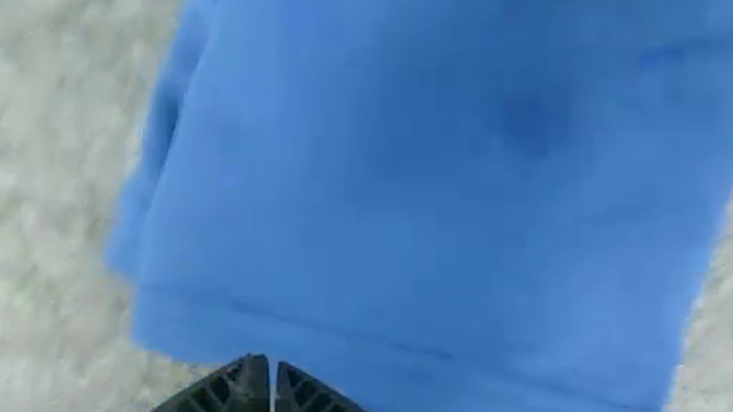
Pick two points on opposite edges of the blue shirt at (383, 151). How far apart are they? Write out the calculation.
True span: about 15.8 cm
Edge pixels: (151, 112), (725, 209)
Span in the image = sqrt((725 - 151)^2 + (209 - 112)^2) = 582 px
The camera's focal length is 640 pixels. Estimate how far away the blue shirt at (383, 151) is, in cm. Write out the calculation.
Depth = focal length * true span / span in the image = 640 * 15.8 / 582 = 17.4 cm
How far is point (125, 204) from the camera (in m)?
0.186
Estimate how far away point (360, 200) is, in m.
0.170
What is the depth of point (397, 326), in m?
0.174
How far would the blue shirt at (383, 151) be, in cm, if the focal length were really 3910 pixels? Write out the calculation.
Depth = focal length * true span / span in the image = 3910 * 15.8 / 582 = 106.1 cm
